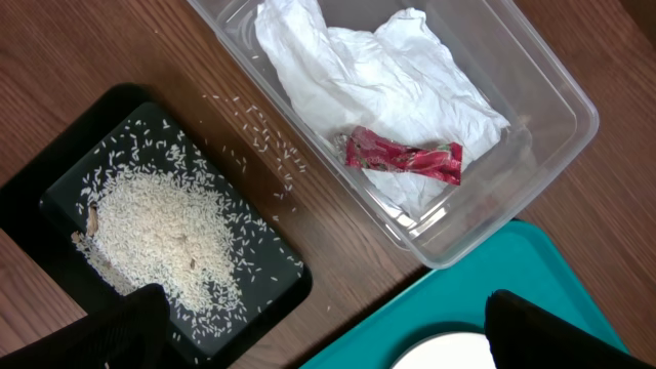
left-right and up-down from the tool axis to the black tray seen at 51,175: 28.8 cm to the left, 6.9 cm down
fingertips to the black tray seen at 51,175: 38.2 cm
